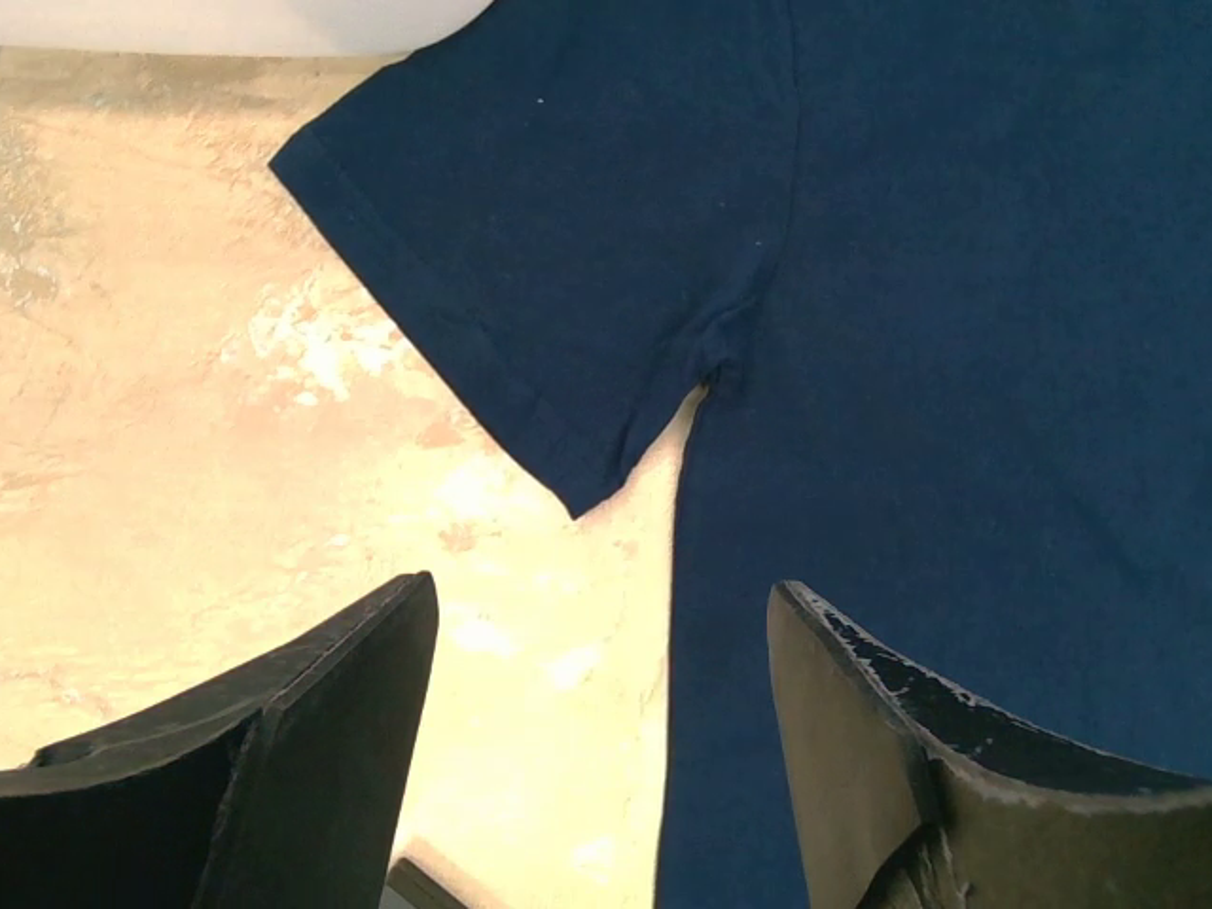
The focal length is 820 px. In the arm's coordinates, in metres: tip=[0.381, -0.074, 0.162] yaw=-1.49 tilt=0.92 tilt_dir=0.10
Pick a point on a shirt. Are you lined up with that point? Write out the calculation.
Shirt: pixel (1012, 237)
Going straight down, the gripper lands at: (628, 556)
Offset right in the picture ≈ 0.138 m
Offset up in the picture ≈ 0.115 m
Picture right, in the arm's axes = (cos(yaw), sin(yaw)) = (cos(-1.49), sin(-1.49)) = (0.081, -0.997)
Picture up, in the arm's axes = (-sin(yaw), cos(yaw)) = (0.997, 0.081)
Move = offset right · picture right + offset up · picture up = 0.138 · (0.081, -0.997) + 0.115 · (0.997, 0.081) = (0.126, -0.128) m
Target = tip + move = (0.381, -0.074) + (0.126, -0.128) = (0.507, -0.202) m
Length of the move = √(0.126² + (-0.128)²) = 0.180 m
Lined up (within 0.02 m)? 0.180 ≥ 0.02, so no
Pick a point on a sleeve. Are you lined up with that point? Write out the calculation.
Sleeve: pixel (538, 180)
Going straight down, the gripper lands at: (628, 556)
Offset right in the picture ≈ -0.033 m
Offset up in the picture ≈ 0.136 m
Picture right, in the arm's axes = (cos(yaw), sin(yaw)) = (cos(-1.49), sin(-1.49)) = (0.081, -0.997)
Picture up, in the arm's axes = (-sin(yaw), cos(yaw)) = (0.997, 0.081)
Move = offset right · picture right + offset up · picture up = -0.033 · (0.081, -0.997) + 0.136 · (0.997, 0.081) = (0.133, 0.044) m
Target = tip + move = (0.381, -0.074) + (0.133, 0.044) = (0.514, -0.030) m
Length of the move = √(0.133² + 0.044²) = 0.140 m
Lined up (within 0.02 m)? 0.140 ≥ 0.02, so no
